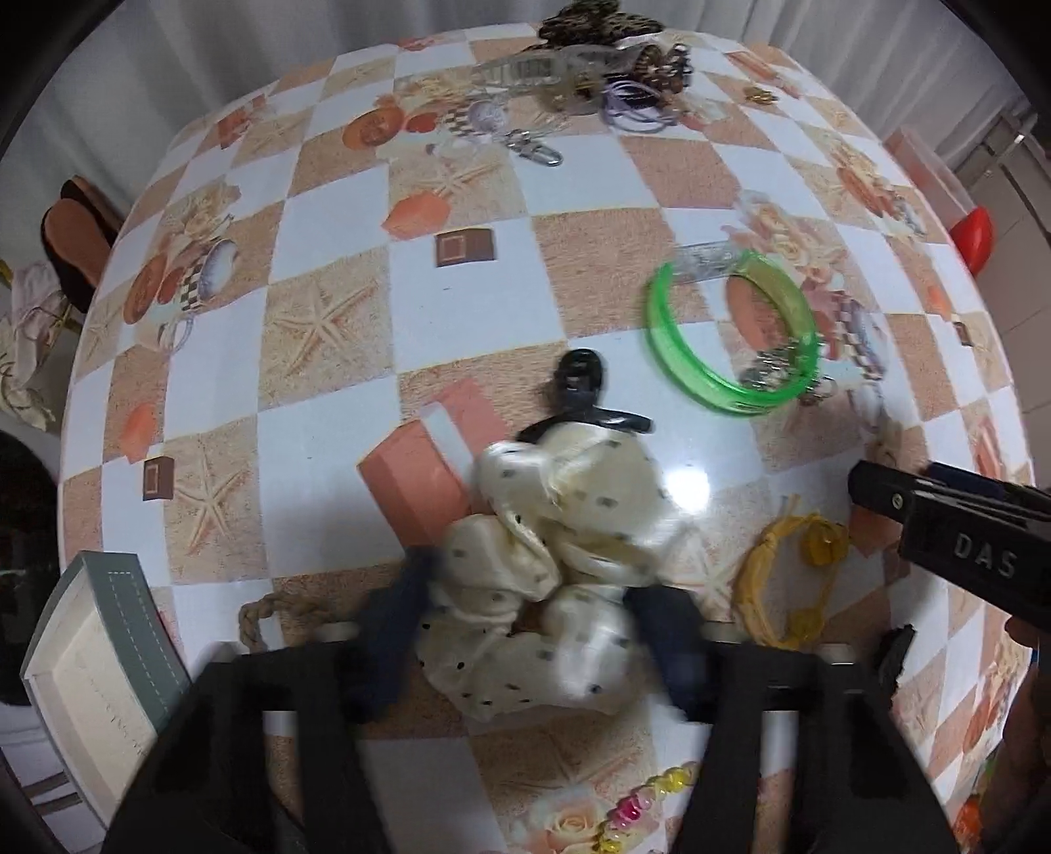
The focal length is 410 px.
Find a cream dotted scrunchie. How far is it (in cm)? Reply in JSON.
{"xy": [585, 523], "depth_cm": 10.6}
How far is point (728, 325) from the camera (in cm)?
15.1
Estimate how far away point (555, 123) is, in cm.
18.0
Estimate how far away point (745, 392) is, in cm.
13.0
